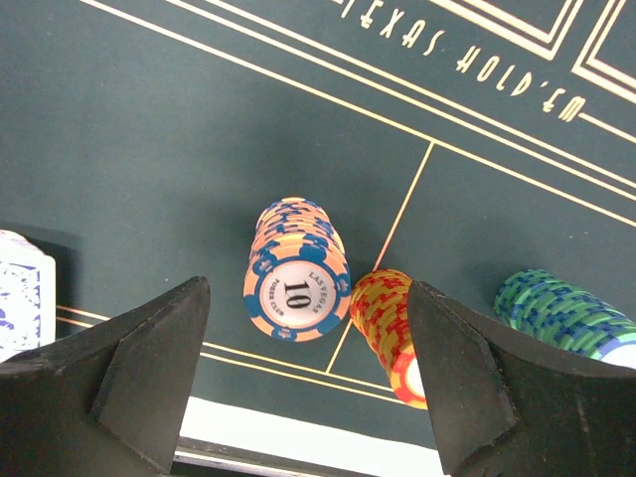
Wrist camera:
**What is the distance between the camera and the surface at (282, 366) (metres)?**
0.24 metres

**which is deeper the surface at (470, 119) or the surface at (262, 358)**
the surface at (262, 358)

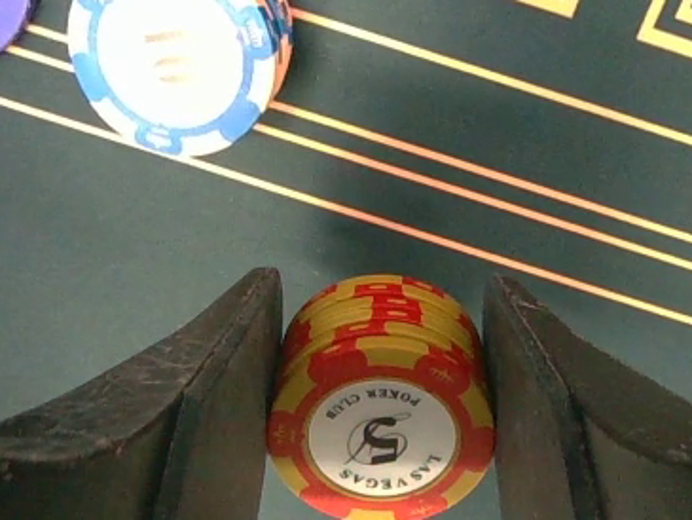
**What is the distance between the camera and the surface at (463, 464) (metres)?**
0.13 metres

**which is deeper the surface at (12, 57) or the surface at (264, 427)**
the surface at (12, 57)

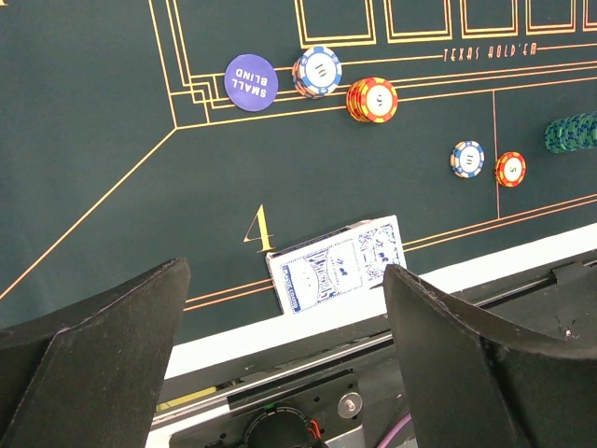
**What is the distance between the camera and the surface at (352, 233) (metres)?**
0.36 metres

**which is deeper the surface at (570, 45) or the surface at (341, 182)**
the surface at (570, 45)

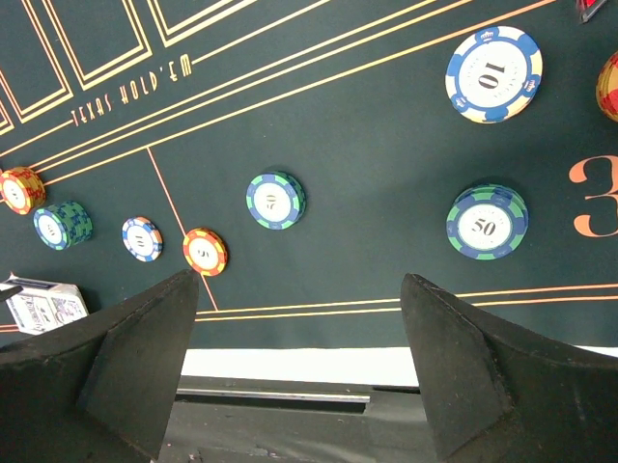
**What is the distance between the camera and the surface at (165, 357) (metres)?**
0.11 metres

**which is deeper the surface at (106, 289) or the surface at (448, 422)**
the surface at (106, 289)

